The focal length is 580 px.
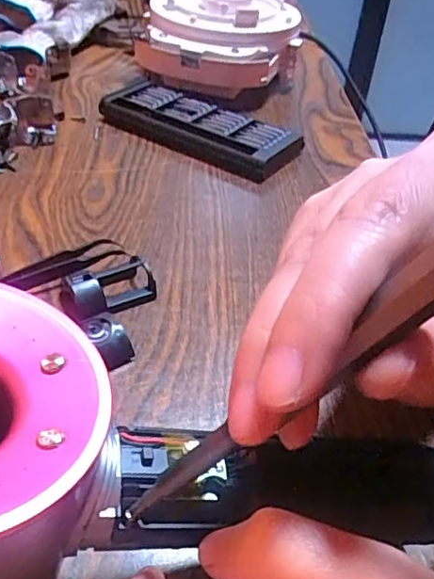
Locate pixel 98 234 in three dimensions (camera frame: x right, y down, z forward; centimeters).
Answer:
(-7.4, -3.4, 36.4)

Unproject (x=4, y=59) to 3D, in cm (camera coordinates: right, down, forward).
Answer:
(-18.5, -19.8, 52.0)

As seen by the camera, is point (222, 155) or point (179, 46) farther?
point (179, 46)

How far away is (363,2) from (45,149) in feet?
6.018

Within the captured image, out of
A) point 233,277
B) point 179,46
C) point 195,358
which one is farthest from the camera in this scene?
point 179,46

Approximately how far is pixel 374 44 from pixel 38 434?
7.466 feet

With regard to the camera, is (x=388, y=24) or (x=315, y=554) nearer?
(x=315, y=554)

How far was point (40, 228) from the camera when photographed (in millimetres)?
360

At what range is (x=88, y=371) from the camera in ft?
0.479

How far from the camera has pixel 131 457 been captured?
0.521ft

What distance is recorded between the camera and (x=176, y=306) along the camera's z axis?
313mm

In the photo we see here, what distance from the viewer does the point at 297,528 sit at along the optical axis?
0.389ft

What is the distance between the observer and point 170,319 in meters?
0.304

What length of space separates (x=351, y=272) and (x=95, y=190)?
0.317 metres

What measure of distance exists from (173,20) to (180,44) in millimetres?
29

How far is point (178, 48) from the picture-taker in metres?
0.514

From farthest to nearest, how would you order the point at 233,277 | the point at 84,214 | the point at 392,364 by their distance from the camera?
the point at 84,214 > the point at 233,277 > the point at 392,364

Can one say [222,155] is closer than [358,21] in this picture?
Yes

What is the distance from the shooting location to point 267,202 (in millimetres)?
410

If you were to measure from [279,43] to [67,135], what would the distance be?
209 mm

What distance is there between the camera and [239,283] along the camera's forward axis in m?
0.334

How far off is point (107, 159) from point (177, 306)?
0.174m

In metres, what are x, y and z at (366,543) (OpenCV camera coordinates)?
(0.032, 0.054, 0.117)
